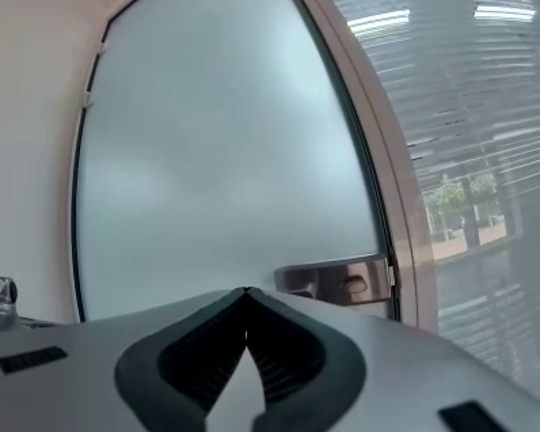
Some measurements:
The z-distance from the camera to the handle at pixel [338, 279] is 12.1 inches.
Measured in 3D, the distance from the handle at pixel [338, 279] to pixel [255, 190] is 7.7 inches.
When pixel [202, 99] and pixel [372, 254] are compared by camera distance, the farther is pixel [202, 99].
The depth of pixel [255, 190] is 14.0 inches.
